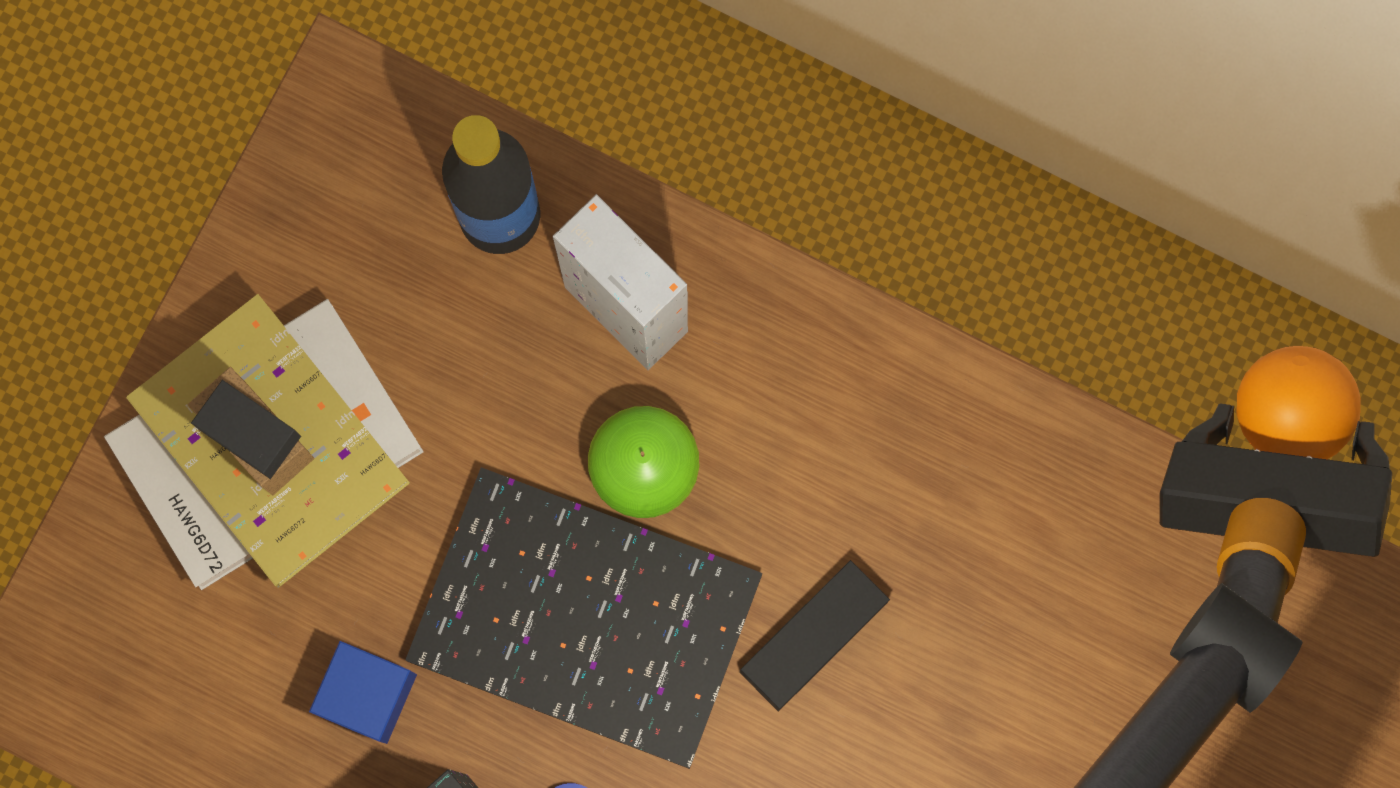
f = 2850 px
- Need depth of the book at x=584, y=617 from the camera.
A: 6.6ft B: 4.3ft
- A: 6.6ft
- Is the bottle at x=490, y=187 at a shallower depth than the spot at pixel x=1323, y=189?
A: No B: Yes
- B: Yes
- Looking at this photo, what's the depth of the spot at pixel x=274, y=463?
A: 3.3ft B: 6.3ft C: 1.7ft
- B: 6.3ft
- Can you tell how far the box at x=622, y=282 is from the camera?
A: 4.0ft B: 9.7ft C: 2.5ft D: 6.2ft
- D: 6.2ft
- What distance separates the bottle at x=490, y=187 from the spot at pixel x=94, y=350?
A: 4.8ft B: 3.3ft
- B: 3.3ft
- How distant is the book at x=584, y=617 from the spot at pixel x=203, y=451?
A: 1.0ft B: 2.0ft
- A: 1.0ft
